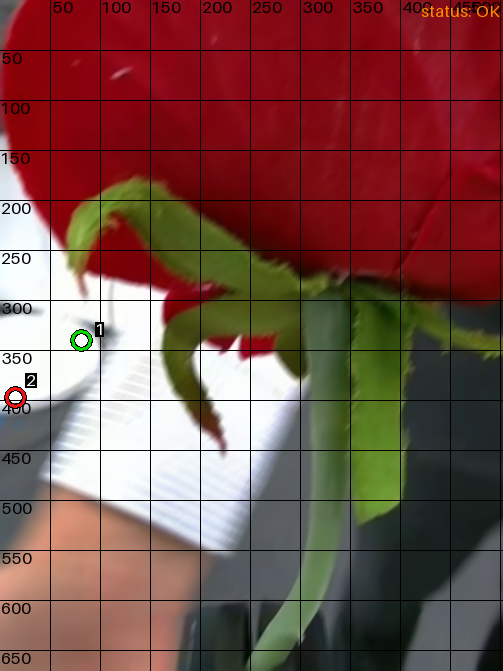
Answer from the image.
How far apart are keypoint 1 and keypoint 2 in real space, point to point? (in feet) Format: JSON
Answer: {"value_ft": 1.1}
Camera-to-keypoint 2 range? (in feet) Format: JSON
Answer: {"value_ft": 5.8}
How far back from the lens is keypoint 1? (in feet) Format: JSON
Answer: {"value_ft": 6.7}
